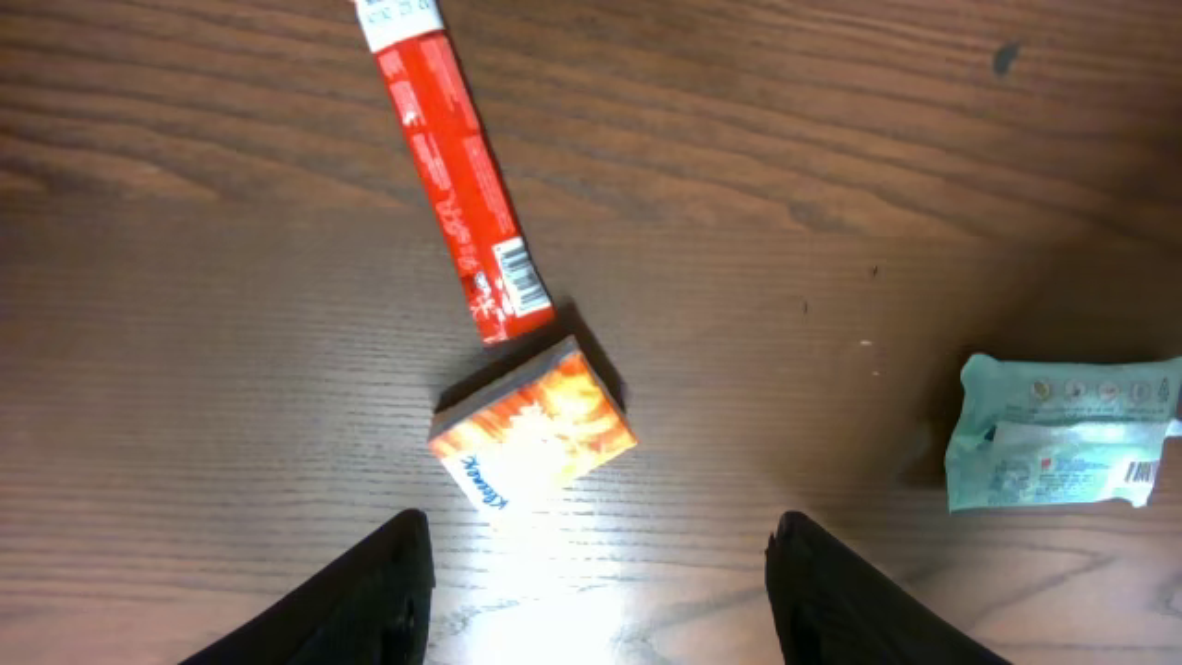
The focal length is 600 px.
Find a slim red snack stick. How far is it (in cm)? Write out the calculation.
Pixel: (409, 39)
Edge pixels: (420, 175), (489, 148)
Size in pixels = √((489 - 420)² + (175 - 148)²) = 74 px
Physical size ≈ 3.0 cm
Depth = focal length · physical size / size in pixels = 600 · 3.0 / 74 = 24.3 cm
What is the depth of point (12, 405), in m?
0.240
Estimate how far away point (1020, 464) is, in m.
0.303
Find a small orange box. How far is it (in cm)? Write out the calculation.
Pixel: (536, 431)
Edge pixels: (454, 478), (605, 388)
Size in pixels = √((605 - 454)² + (478 - 388)²) = 176 px
Physical size ≈ 7.2 cm
Depth = focal length · physical size / size in pixels = 600 · 7.2 / 176 = 24.5 cm
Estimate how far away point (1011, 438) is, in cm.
30.1
